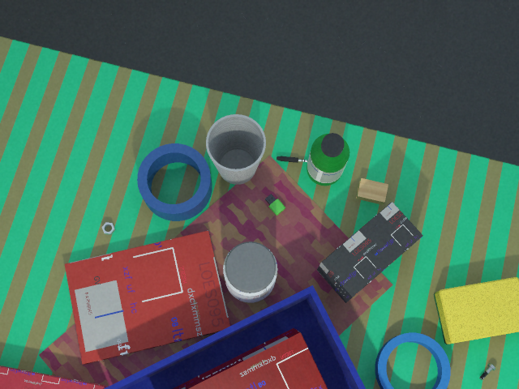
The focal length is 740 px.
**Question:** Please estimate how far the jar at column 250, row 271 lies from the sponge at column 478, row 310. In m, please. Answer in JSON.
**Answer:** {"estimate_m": 0.324}

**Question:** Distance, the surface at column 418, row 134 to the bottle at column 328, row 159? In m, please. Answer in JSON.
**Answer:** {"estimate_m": 1.052}

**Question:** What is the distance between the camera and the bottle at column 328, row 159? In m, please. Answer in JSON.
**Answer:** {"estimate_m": 0.998}

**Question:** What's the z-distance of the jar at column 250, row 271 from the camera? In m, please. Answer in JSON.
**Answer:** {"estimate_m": 0.949}

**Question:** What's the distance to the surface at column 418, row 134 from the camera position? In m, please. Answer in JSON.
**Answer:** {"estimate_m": 1.989}

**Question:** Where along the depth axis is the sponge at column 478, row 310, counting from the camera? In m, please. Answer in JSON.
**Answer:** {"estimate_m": 1.011}

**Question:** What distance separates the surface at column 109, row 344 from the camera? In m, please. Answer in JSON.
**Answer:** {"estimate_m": 1.013}

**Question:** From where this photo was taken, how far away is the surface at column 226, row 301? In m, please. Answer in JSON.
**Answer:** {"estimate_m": 1.045}

